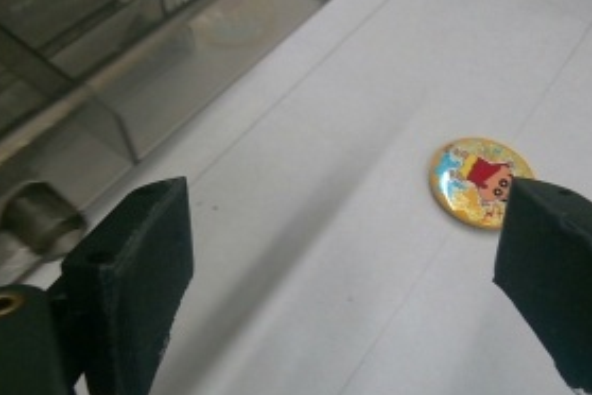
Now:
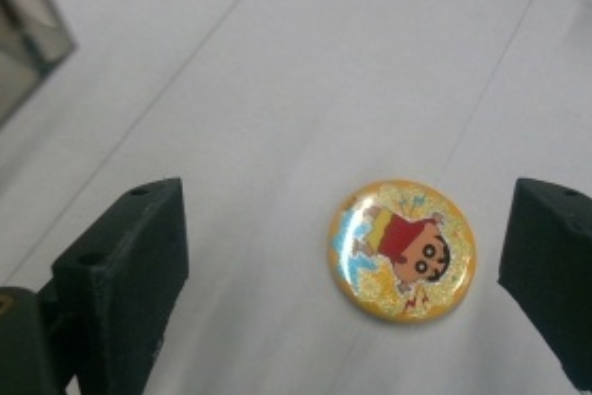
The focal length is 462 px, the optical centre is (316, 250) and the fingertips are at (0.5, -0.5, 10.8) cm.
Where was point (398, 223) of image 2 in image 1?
[482, 163]
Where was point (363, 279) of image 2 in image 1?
[456, 194]
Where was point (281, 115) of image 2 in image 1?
[399, 88]
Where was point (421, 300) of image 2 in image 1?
[496, 213]
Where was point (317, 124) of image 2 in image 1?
[425, 97]
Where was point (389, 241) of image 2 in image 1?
[475, 173]
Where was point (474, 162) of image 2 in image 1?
[537, 136]
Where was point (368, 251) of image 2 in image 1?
[460, 178]
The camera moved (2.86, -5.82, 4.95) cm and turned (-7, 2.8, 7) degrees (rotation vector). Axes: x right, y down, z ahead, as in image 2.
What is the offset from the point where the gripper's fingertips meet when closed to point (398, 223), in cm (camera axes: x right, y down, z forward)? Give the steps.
Same point in image 1: (482, 163)
Lens distortion: small
Corrected for the turn = (482, 163) rotated by (7, -2.8, -7) degrees = (447, 86)
Parallax in y = 86 - 223 = -137 px
Pixels from centre = 86 - 250 = -164 px
Depth = (focal length · move down - pixels from centre · move ahead) / parallax = (462 · (-5.82) - (-164) · 4.95) / (-137) = (-2688.84 - (-811.8)) / (-137) = -1877.04 / (-137) = 13.7 cm
Right of the camera = (x - centre x) · depth / focal length = (398 - 316) · 13.7 / 462 = 2.4 cm
Down from the camera = (y - centre y) · depth / focal length = (223 - 250) · 13.7 / 462 = -0.8 cm
From the fingertips = (right, down, depth) - fingertips = (2.4, -0.8, 13.7) - (0.5, -0.5, 10.8) = (1.9, -0.3, 2.9) cm
Between the fingers? no
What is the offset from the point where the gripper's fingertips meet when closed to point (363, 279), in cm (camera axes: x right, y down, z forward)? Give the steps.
Same point in image 1: (456, 194)
Lens distortion: small
Corrected for the turn = (456, 194) rotated by (7, -2.8, -7) degrees = (423, 121)
Parallax in y = 121 - 279 = -158 px
Pixels from centre = 121 - 250 = -129 px
Depth = (focal length · move down - pixels from centre · move ahead) / parallax = (462 · (-5.82) - (-129) · 4.95) / (-158) = (-2688.84 - (-638.55)) / (-158) = -2050.29 / (-158) = 13.0 cm
Right of the camera = (x - centre x) · depth / focal length = (363 - 316) · 13.0 / 462 = 1.3 cm
Down from the camera = (y - centre y) · depth / focal length = (279 - 250) · 13.0 / 462 = 0.8 cm
From the fingertips = (right, down, depth) - fingertips = (1.3, 0.8, 13.0) - (0.5, -0.5, 10.8) = (0.8, 1.3, 2.2) cm
Between the fingers? no
